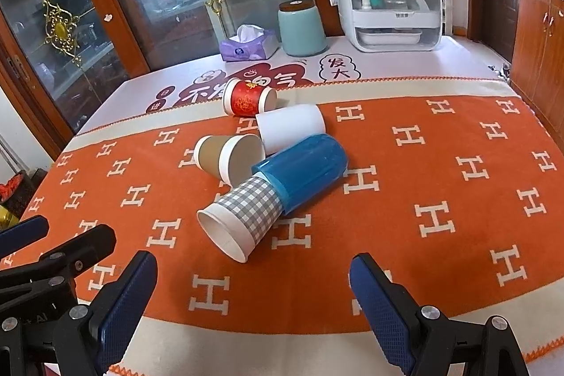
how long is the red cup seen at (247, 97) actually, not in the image My estimate is 9.2 centimeters.
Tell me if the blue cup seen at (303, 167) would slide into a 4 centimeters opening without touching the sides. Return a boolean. false
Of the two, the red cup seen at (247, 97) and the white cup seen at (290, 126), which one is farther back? The red cup.
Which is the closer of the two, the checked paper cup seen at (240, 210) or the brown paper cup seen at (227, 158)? The checked paper cup is closest.
